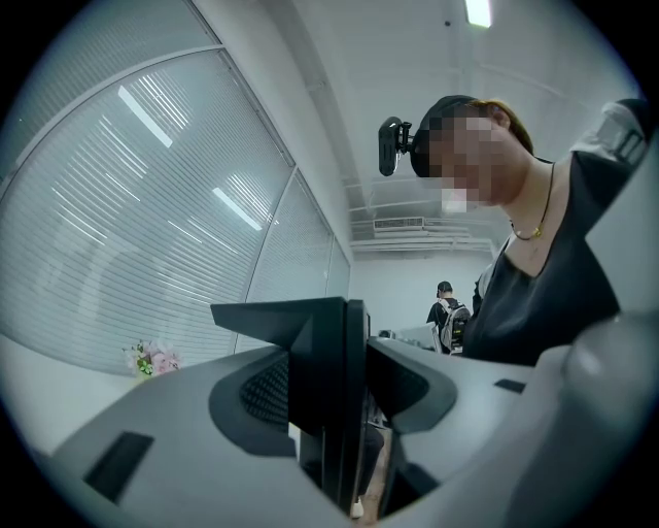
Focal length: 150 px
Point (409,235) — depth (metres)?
Approximately 2.518 metres.
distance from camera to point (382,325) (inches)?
Approximately 95.0 inches.
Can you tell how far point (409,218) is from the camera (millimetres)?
Approximately 2346 millimetres.
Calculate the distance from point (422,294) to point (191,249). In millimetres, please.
Approximately 3018 millimetres.
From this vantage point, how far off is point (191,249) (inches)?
Approximately 19.9 inches.
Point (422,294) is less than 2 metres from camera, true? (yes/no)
No.
